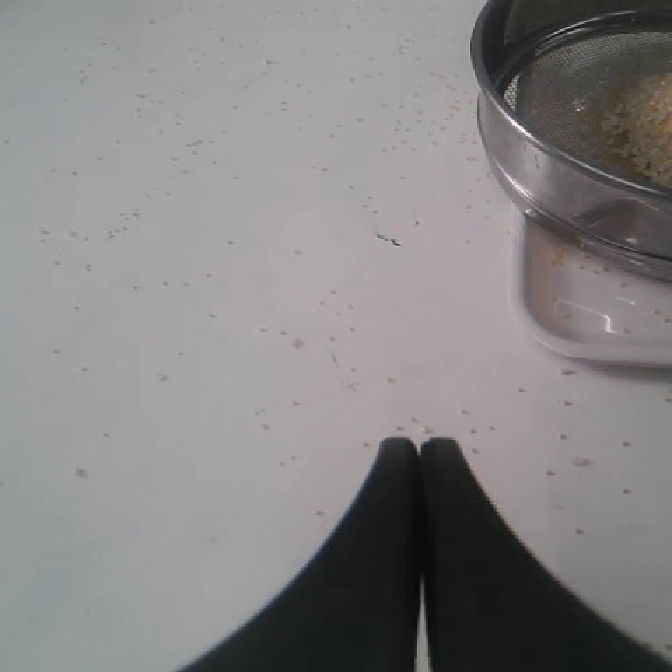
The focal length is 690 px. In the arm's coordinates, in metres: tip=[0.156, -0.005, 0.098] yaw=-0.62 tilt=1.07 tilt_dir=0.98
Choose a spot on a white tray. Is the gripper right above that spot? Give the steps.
White tray: at (592, 311)
Where the gripper would land: (431, 661)
Offset right in the picture ≈ 0.069 m
Offset up in the picture ≈ 0.129 m
Picture right, in the arm's axes = (cos(yaw), sin(yaw)) = (cos(-0.62), sin(-0.62)) = (0.814, -0.581)
Picture up, in the arm's axes = (-sin(yaw), cos(yaw)) = (0.581, 0.814)
Move = offset right × picture right + offset up × picture up = 0.069 × (0.814, -0.581) + 0.129 × (0.581, 0.814) = (0.131, 0.065) m
Goal = tip + move = (0.156, -0.005) + (0.131, 0.065) = (0.287, 0.060) m
Distance to move = √(0.131² + 0.065²) = 0.146 m
Lined up (within 0.02 m)? 0.146 ≥ 0.02, so no
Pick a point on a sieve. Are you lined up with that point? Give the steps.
Sieve: at (555, 62)
Where the gripper would land: (431, 661)
Offset right in the picture ≈ 0.072 m
Offset up in the picture ≈ 0.288 m
Picture right, in the arm's axes = (cos(yaw), sin(yaw)) = (cos(-0.62), sin(-0.62)) = (0.814, -0.581)
Picture up, in the arm's axes = (-sin(yaw), cos(yaw)) = (0.581, 0.814)
Move = offset right × picture right + offset up × picture up = 0.072 × (0.814, -0.581) + 0.288 × (0.581, 0.814) = (0.226, 0.193) m
Goal = tip + move = (0.156, -0.005) + (0.226, 0.193) = (0.382, 0.188) m
Distance to move = √(0.226² + 0.193²) = 0.297 m
Lined up (within 0.02 m)? 0.297 ≥ 0.02, so no
